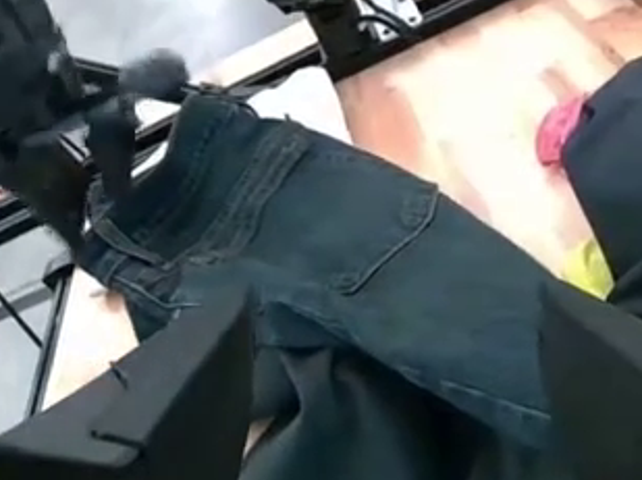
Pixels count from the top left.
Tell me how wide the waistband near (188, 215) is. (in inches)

I'd say 3.6 inches.

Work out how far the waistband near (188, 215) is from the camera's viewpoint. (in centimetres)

Close to 50.3 centimetres.

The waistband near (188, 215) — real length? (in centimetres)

I make the waistband near (188, 215) about 14.2 centimetres.

